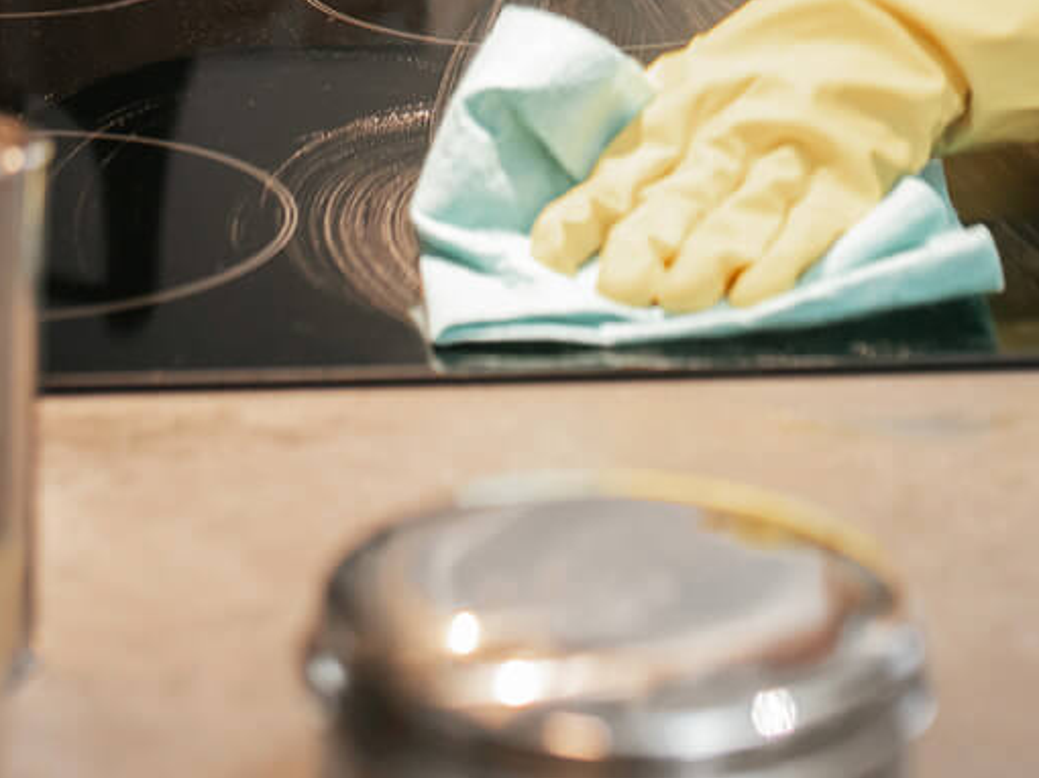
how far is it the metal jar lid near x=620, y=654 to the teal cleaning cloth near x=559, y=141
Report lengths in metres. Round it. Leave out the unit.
0.4
